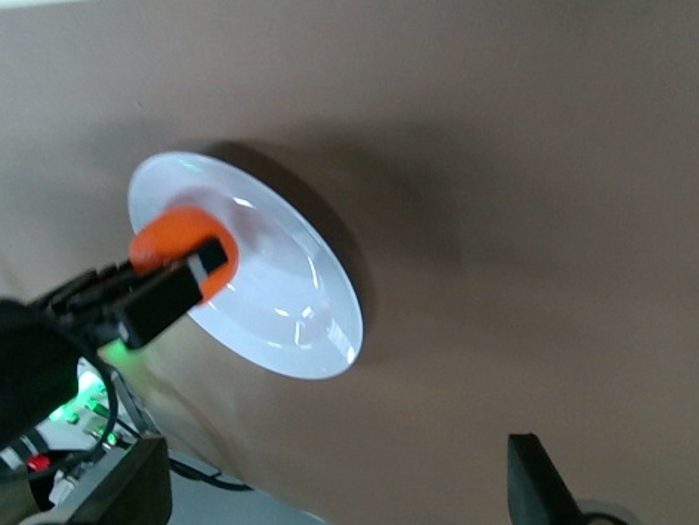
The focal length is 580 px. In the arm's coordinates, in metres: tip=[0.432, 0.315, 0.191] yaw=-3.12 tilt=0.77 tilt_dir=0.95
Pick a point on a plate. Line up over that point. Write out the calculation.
Plate: at (288, 313)
Going straight down, the gripper lands at: (540, 138)
Offset right in the picture ≈ -0.173 m
Offset up in the picture ≈ -0.207 m
Picture right, in the arm's axes = (cos(yaw), sin(yaw)) = (cos(-3.12), sin(-3.12)) = (-1.000, -0.022)
Picture up, in the arm's axes = (-sin(yaw), cos(yaw)) = (0.022, -1.000)
Move = offset right × picture right + offset up × picture up = -0.173 × (-1.000, -0.022) + (-0.207) × (0.022, -1.000) = (0.168, 0.211) m
Target = tip + move = (0.432, 0.315) + (0.168, 0.211) = (0.600, 0.526) m
Distance to move = √(0.168² + 0.211²) = 0.270 m
Lined up already (within 0.02 m)? 0.270 ≥ 0.02, so no
